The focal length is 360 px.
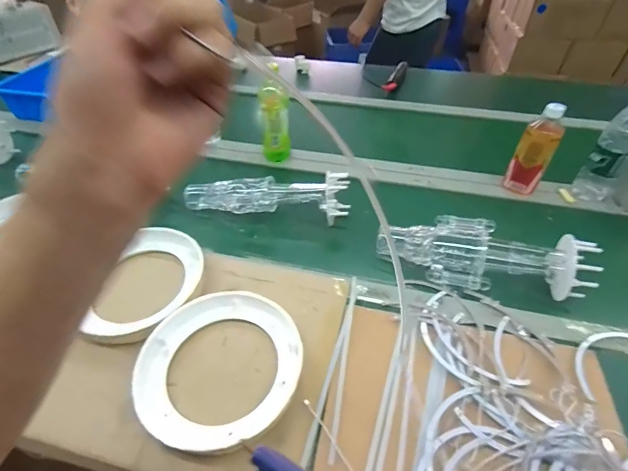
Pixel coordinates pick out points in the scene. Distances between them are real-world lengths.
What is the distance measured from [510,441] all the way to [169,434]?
40.0 centimetres

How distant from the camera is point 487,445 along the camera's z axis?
1.359ft

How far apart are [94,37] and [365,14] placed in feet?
5.752

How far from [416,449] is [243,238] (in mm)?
480

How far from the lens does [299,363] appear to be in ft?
1.636

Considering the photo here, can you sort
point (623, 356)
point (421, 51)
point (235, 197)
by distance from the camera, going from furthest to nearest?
point (421, 51) → point (235, 197) → point (623, 356)

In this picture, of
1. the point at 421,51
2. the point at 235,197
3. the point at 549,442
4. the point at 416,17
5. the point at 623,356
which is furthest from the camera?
the point at 421,51

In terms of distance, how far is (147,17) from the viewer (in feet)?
0.500

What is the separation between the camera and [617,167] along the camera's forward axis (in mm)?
700

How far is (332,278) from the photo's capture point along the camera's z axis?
609 mm

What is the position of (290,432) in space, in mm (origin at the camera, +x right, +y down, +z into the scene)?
(-29, 243, 442)

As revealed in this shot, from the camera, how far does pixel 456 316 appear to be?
0.548 m

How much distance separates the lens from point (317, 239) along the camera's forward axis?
0.783 m

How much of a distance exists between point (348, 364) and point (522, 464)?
225mm

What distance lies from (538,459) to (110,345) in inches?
22.44

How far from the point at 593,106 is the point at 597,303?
2.673 ft

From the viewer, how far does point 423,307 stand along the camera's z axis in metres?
0.561

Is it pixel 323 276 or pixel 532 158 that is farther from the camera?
pixel 532 158

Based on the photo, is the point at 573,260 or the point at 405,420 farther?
the point at 573,260

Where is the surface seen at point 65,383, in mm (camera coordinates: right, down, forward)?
(-354, 210, 510)

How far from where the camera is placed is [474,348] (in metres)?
0.499

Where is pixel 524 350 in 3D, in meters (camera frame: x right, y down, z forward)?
(0.301, 0.165, 0.513)
